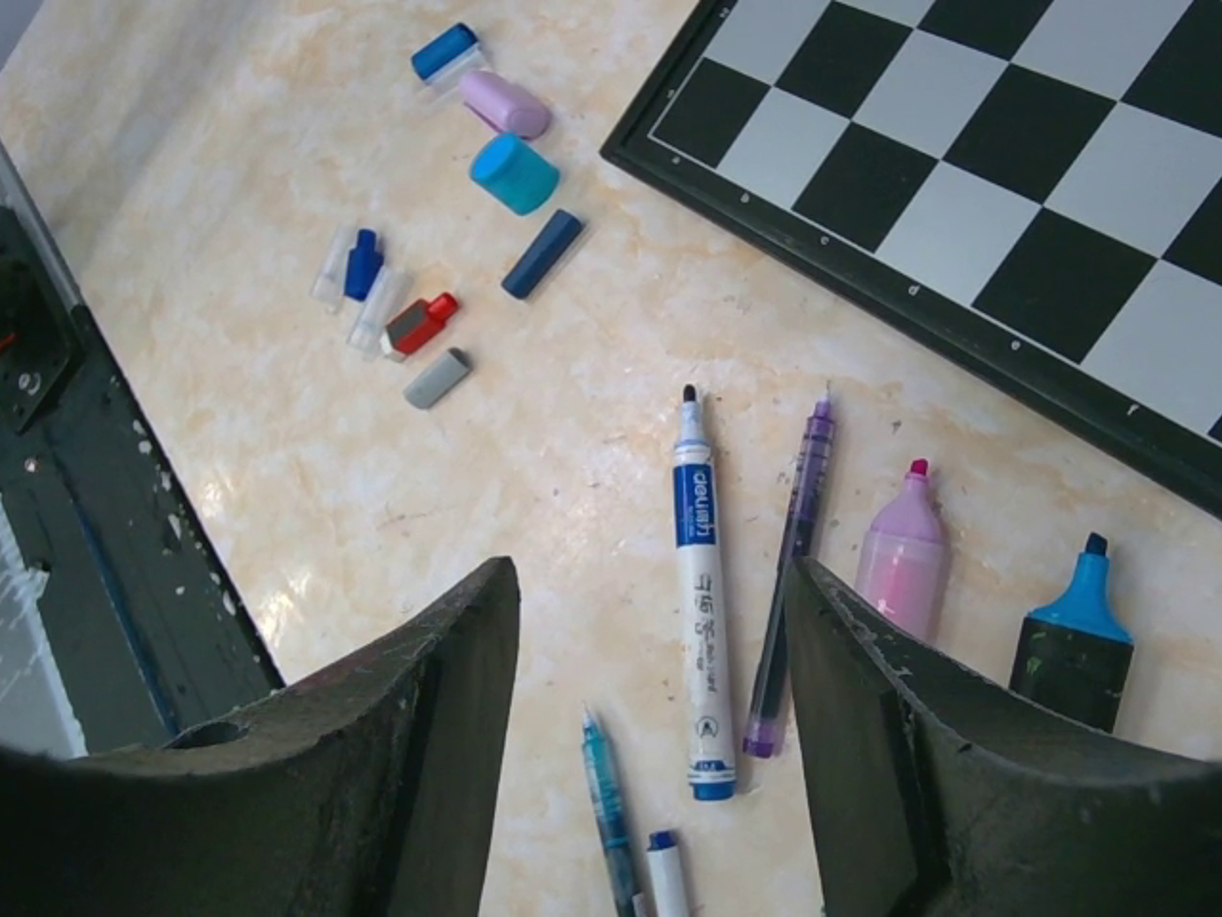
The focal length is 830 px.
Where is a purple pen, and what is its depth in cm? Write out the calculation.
Position in the image: (760, 740)
Endpoints: (758, 757), (825, 398)
Apparent span = sqrt((825 - 758)**2 + (757 - 398)**2) = 365 px
True span ~ 11.7 cm
Distance from the camera = focal length * true span / apparent span = 830 * 11.7 / 365 = 26.6 cm
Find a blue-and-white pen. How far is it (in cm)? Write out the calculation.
Position in the image: (711, 772)
Endpoints: (692, 386), (713, 798)
Apparent span = sqrt((713 - 692)**2 + (798 - 386)**2) = 413 px
True span ~ 13.7 cm
Distance from the camera = focal length * true span / apparent span = 830 * 13.7 / 413 = 27.5 cm
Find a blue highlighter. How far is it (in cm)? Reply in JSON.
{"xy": [1075, 648], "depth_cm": 21.7}
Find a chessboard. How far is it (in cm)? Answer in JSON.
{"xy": [1137, 191], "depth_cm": 22.8}
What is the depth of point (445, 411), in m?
0.359
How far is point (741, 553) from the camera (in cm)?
28.2
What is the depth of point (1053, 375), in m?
0.229
